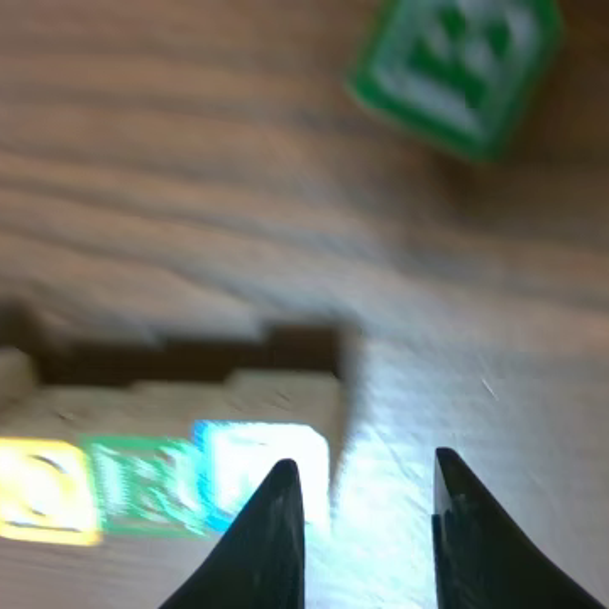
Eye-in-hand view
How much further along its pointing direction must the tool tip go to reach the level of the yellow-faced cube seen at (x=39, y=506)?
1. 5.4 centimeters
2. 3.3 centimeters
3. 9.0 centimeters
2
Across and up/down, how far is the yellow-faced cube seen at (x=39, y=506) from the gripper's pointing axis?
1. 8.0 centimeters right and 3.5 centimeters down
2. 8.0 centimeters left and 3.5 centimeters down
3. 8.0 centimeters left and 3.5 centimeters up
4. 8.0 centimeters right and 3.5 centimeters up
2
